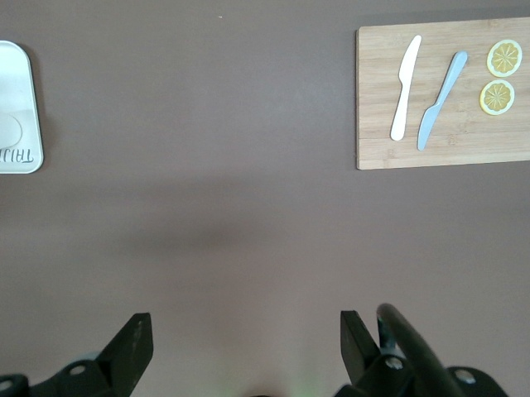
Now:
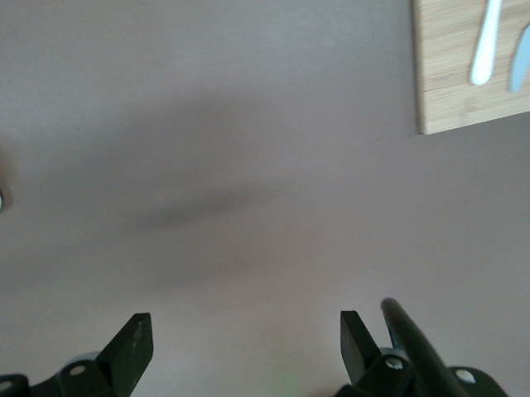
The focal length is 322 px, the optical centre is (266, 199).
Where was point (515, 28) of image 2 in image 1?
[419, 108]
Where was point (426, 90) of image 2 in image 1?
[360, 138]
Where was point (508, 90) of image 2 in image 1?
[416, 148]
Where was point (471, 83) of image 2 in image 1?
[391, 139]
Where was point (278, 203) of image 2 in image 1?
[247, 202]
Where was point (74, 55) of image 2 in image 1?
[128, 72]
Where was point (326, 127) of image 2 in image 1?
[290, 152]
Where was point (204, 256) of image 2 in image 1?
[183, 235]
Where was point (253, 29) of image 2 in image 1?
[250, 78]
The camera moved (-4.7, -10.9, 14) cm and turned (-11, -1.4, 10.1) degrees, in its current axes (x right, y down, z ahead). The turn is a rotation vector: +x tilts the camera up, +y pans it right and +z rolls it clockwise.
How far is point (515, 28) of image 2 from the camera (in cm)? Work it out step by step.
In image 1: (419, 108)
Lens distortion: small
Corrected for the turn = (419, 108) rotated by (11, 1.4, -10.1) degrees = (417, 5)
Shift in x = 417 - 515 = -98 px
Pixels from centre = 417 - 266 = 151 px
Depth = (focal length · move right - pixels from centre · move ahead) / shift = (322 · (-4.7) - 151 · 14) / (-98) = (-1513.4 - 2114) / (-98) = -3627.4 / (-98) = 37.0 cm
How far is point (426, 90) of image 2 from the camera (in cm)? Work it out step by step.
In image 1: (360, 138)
Lens distortion: small
Corrected for the turn = (360, 138) rotated by (11, 1.4, -10.1) degrees = (356, 52)
Shift in x = 356 - 426 = -70 px
Pixels from centre = 356 - 266 = 90 px
Depth = (focal length · move right - pixels from centre · move ahead) / shift = (322 · (-4.7) - 90 · 14) / (-70) = (-1513.4 - 1260) / (-70) = -2773.4 / (-70) = 39.6 cm
